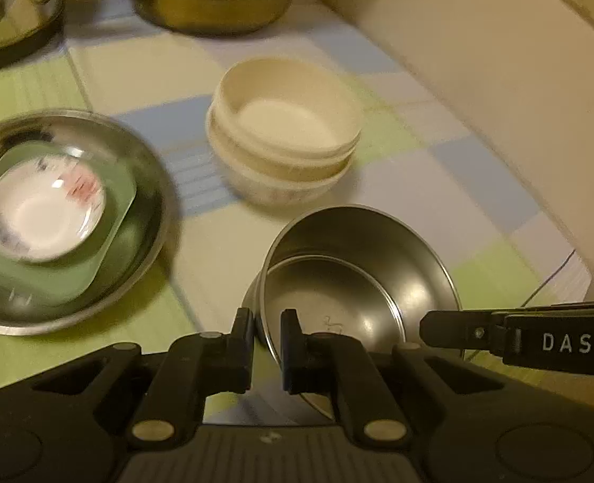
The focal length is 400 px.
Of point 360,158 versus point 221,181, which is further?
point 360,158

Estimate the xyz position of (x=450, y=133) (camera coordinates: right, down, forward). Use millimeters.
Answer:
(216, -147, 509)

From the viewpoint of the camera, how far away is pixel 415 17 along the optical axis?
0.531 metres

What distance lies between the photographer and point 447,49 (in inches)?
20.37

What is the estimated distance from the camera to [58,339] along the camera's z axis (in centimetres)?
23.1

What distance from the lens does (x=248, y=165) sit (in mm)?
277

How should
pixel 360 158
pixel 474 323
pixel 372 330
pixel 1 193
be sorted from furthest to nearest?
pixel 360 158 → pixel 1 193 → pixel 372 330 → pixel 474 323

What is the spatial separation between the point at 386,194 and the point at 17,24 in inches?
18.60

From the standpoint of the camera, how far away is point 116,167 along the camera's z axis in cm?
31.2

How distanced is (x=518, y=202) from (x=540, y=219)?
0.043m

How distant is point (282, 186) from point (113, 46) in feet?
1.083

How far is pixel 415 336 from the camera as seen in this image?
8.43 inches

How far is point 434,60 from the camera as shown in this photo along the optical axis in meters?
0.544

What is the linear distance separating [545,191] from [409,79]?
0.269 m

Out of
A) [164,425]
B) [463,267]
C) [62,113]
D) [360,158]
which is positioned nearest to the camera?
[164,425]

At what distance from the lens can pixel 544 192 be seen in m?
0.485

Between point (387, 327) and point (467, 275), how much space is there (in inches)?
7.52

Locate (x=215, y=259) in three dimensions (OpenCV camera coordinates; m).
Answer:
(-0.063, 0.014, 0.304)

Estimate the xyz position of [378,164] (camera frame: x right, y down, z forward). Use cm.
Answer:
(9.0, -8.3, 42.2)

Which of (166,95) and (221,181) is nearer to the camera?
(221,181)

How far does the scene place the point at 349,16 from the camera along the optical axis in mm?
628

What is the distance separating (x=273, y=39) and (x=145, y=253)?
1.321 ft

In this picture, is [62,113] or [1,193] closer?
[1,193]
